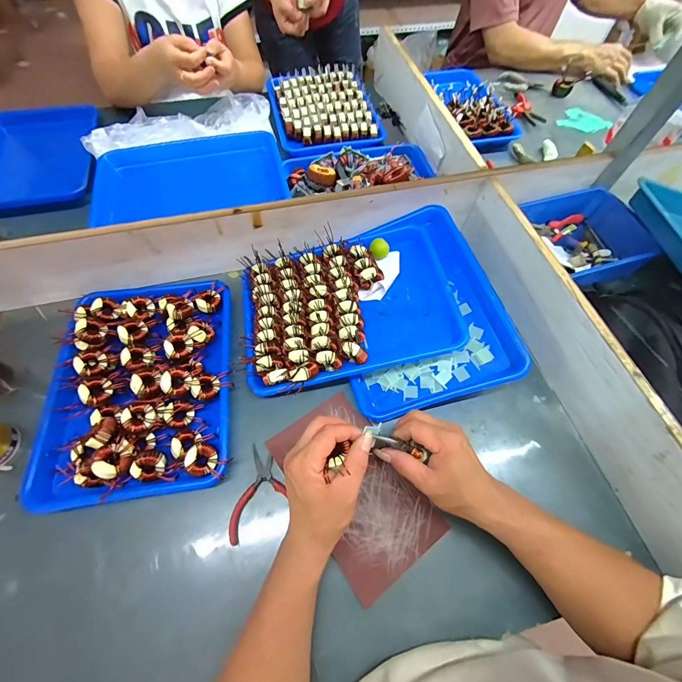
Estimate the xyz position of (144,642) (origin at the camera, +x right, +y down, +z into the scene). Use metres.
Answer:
(-0.218, 0.334, 0.362)

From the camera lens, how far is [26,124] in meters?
0.882

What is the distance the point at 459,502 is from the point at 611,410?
24.8 cm

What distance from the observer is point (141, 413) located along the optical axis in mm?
440

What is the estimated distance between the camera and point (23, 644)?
37.6 cm

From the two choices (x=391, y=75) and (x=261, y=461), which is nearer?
(x=261, y=461)

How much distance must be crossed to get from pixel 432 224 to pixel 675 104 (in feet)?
1.414

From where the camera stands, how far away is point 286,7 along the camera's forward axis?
0.860 metres

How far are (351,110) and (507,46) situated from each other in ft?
2.079

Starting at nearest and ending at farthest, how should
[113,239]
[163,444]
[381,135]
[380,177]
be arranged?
1. [163,444]
2. [113,239]
3. [380,177]
4. [381,135]

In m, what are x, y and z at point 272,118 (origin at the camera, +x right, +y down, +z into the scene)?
(-0.167, -0.544, 0.801)

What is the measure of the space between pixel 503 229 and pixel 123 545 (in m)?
0.715

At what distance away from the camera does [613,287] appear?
646 mm

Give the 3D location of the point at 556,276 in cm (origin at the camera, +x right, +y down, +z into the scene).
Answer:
(31.0, -9.3, 47.0)

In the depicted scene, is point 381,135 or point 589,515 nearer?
point 589,515

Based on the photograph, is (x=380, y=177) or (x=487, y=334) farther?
(x=380, y=177)

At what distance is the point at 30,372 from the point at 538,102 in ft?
4.722

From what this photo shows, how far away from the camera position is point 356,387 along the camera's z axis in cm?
49.2

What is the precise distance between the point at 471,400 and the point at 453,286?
0.621ft

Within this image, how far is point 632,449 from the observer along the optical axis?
1.340ft

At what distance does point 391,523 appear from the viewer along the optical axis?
422 mm

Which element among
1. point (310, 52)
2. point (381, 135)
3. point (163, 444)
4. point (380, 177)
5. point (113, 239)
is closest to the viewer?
point (163, 444)

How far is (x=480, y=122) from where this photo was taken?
80.3cm
